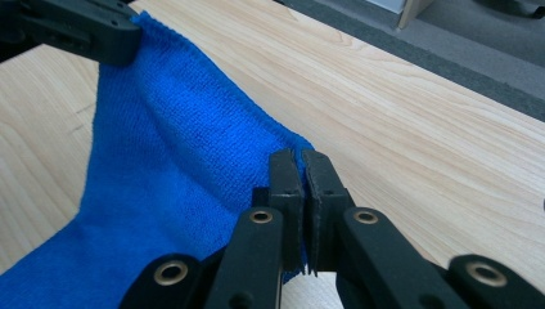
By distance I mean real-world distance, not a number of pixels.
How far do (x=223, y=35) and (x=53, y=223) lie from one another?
10.59 inches

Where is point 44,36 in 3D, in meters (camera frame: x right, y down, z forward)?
(-0.096, -0.050, 0.117)

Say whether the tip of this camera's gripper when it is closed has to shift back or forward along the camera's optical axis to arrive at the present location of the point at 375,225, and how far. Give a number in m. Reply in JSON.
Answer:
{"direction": "back", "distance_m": 0.049}

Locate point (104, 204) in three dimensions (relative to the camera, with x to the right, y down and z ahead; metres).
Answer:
(-0.117, 0.035, 0.195)

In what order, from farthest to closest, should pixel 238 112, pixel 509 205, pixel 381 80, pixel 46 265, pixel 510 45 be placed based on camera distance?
pixel 510 45 → pixel 381 80 → pixel 509 205 → pixel 46 265 → pixel 238 112

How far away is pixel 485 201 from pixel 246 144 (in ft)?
0.70

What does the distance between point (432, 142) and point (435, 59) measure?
1.16m

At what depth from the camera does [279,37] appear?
1.137 feet

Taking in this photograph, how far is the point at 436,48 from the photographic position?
123.0cm

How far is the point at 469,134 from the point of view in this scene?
25.7 centimetres

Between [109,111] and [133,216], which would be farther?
[133,216]

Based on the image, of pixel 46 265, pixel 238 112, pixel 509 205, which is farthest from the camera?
pixel 509 205

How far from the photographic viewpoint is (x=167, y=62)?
137 mm

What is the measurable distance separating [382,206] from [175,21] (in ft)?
1.14

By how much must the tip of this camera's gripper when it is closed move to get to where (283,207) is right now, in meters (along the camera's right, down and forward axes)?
(-0.006, 0.008, -0.039)

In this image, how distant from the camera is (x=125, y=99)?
14.9 centimetres

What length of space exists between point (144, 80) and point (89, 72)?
242mm

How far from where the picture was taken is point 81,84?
311 millimetres

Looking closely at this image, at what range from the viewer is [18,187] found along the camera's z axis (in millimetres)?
240

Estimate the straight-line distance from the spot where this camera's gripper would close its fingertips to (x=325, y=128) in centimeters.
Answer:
16.2

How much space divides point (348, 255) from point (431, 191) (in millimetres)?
197

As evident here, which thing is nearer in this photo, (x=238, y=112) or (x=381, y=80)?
(x=238, y=112)

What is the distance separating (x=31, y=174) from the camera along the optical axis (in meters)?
0.25

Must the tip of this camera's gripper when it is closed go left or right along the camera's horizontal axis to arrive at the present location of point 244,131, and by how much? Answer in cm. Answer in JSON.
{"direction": "left", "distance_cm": 2.0}

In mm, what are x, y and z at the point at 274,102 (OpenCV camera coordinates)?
(3, -53, 286)

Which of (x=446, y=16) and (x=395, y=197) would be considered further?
(x=446, y=16)

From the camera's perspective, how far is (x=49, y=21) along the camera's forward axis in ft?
0.38
